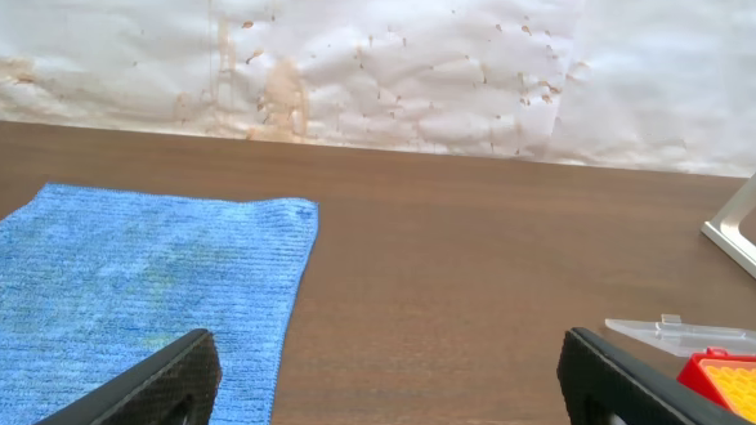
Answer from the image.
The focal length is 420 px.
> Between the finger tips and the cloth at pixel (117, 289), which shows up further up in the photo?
The cloth at pixel (117, 289).
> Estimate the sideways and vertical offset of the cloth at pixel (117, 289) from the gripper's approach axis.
Left by 9in / down by 5in.
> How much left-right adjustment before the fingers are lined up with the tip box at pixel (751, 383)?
Right by 8in.
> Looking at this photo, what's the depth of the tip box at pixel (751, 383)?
9in.
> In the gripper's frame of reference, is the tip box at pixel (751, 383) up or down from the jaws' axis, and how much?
Down by 5in.
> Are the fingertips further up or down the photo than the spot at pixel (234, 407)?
Up.
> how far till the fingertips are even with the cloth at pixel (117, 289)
7in.
